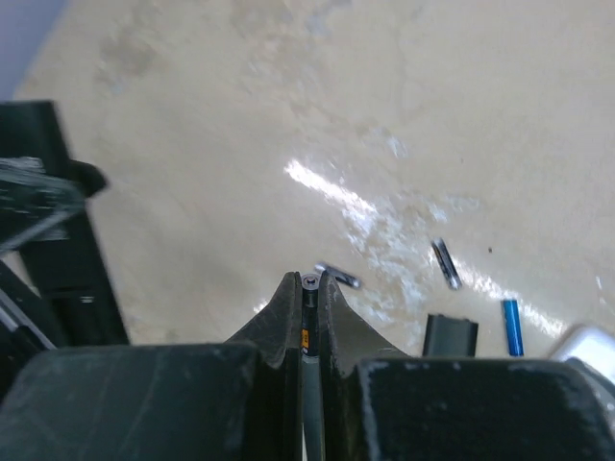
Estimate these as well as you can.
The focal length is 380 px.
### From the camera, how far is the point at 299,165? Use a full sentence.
In camera coordinates, the point at 299,165 has a depth of 366 millimetres.

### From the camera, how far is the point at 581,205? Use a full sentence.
In camera coordinates, the point at 581,205 has a depth of 293 millimetres.

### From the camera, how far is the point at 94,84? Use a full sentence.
In camera coordinates, the point at 94,84 has a depth of 461 millimetres.

